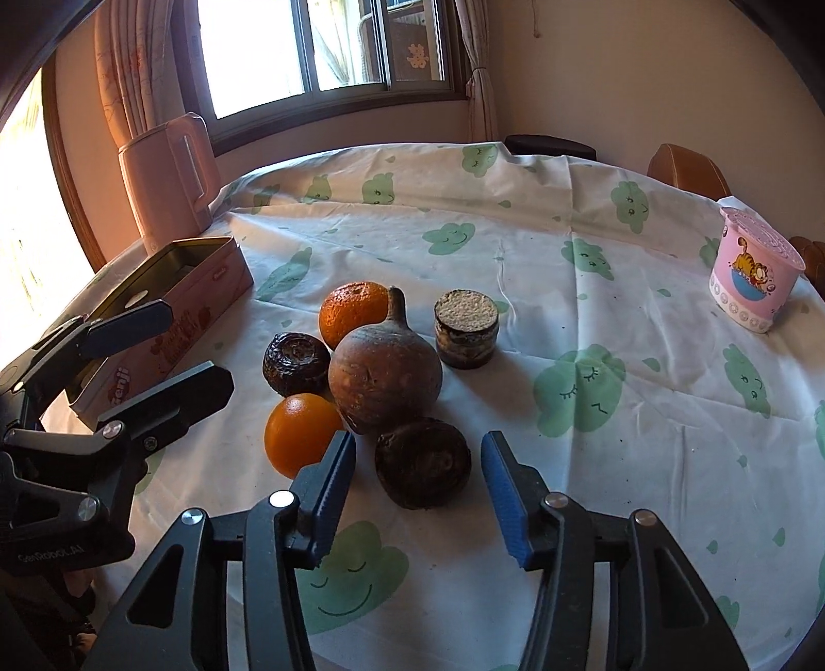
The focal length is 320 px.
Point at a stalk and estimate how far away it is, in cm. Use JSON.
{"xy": [395, 306], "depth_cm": 14.0}
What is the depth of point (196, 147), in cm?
30.3
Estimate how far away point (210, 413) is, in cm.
9.4
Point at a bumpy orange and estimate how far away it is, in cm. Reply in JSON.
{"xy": [353, 311], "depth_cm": 16.0}
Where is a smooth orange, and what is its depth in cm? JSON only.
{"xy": [298, 433], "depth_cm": 11.6}
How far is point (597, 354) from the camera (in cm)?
15.9
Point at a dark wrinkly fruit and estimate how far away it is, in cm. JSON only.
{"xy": [422, 462], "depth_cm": 11.1}
